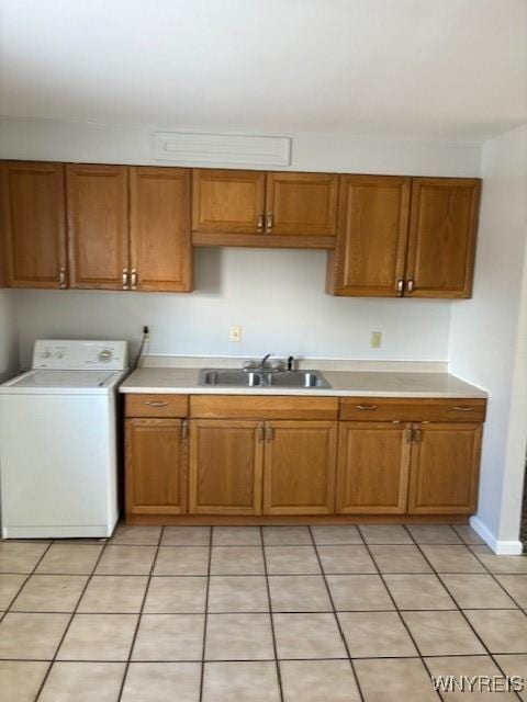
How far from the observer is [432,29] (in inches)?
72.4

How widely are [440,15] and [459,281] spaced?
6.25 ft

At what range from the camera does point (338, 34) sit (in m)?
1.90

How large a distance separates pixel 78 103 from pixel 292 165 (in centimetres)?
122

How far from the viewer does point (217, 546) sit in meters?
3.08

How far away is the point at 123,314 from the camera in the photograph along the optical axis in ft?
11.8

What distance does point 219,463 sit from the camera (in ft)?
10.6

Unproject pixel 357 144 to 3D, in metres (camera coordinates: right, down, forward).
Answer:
(0.56, -1.24, 3.30)

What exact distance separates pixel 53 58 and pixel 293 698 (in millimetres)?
2622

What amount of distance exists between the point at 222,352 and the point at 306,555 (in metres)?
1.40

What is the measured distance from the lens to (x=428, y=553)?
10.1ft

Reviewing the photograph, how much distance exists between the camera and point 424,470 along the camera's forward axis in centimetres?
329

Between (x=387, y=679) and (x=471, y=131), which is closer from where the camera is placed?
(x=387, y=679)

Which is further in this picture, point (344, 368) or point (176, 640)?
point (344, 368)

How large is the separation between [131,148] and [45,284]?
95 centimetres

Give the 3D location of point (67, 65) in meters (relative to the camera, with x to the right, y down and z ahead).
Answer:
(-0.81, -1.18, 2.27)

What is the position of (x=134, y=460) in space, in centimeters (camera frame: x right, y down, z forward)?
(-75, 63, 320)

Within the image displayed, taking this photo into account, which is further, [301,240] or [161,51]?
[301,240]

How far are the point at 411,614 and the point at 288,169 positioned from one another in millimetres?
2468

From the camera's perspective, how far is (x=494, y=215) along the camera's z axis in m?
3.20

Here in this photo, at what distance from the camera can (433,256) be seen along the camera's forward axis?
3.38 metres

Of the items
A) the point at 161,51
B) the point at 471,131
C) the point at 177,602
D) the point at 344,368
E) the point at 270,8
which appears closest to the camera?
the point at 270,8

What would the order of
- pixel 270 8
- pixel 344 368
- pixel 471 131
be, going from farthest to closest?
1. pixel 344 368
2. pixel 471 131
3. pixel 270 8
